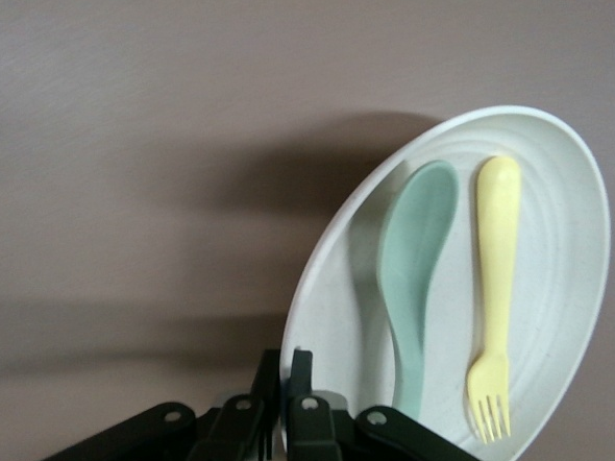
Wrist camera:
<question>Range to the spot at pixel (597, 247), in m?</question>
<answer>Approximately 0.207 m</answer>
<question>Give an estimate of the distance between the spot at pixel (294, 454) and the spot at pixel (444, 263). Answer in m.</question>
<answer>Approximately 0.133 m</answer>
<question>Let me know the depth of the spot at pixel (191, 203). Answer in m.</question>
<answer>Approximately 0.180 m</answer>
